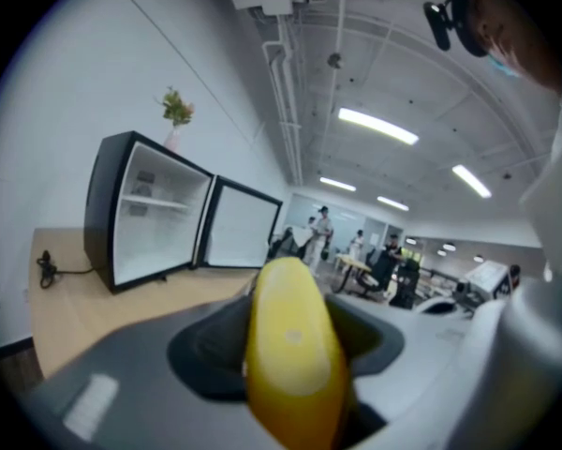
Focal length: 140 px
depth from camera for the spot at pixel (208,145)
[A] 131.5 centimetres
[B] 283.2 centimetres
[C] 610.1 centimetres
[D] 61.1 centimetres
[A] 131.5 centimetres
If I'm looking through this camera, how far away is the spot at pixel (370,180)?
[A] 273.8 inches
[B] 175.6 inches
[B] 175.6 inches
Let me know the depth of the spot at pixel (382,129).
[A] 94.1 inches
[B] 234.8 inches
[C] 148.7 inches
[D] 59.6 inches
[D] 59.6 inches
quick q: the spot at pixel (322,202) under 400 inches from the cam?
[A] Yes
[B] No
[A] Yes
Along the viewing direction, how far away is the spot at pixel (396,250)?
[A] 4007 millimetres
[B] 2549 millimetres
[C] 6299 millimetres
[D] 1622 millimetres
[B] 2549 millimetres
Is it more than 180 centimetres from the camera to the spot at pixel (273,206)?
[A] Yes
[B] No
[B] No
